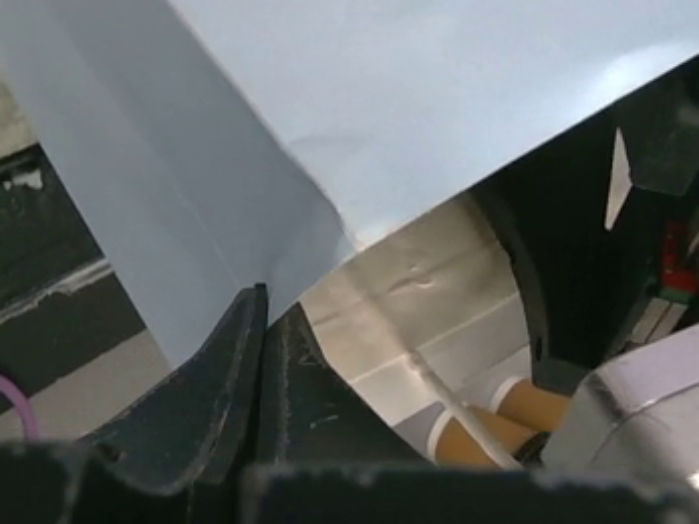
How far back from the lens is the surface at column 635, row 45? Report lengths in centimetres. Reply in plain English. That's 14.1 cm.
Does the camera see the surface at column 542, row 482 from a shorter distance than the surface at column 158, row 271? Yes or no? yes
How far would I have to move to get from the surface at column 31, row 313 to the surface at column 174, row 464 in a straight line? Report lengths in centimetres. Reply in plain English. Estimated: 36.5 cm.
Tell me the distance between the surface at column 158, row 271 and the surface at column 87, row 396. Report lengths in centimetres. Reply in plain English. Estimated: 29.6 cm.
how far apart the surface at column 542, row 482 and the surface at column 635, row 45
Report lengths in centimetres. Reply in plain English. About 12.5 cm.
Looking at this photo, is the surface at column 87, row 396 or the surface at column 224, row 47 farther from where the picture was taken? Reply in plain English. The surface at column 87, row 396 lies farther out.
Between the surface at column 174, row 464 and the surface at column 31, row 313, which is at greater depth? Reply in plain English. I'd go with the surface at column 31, row 313.
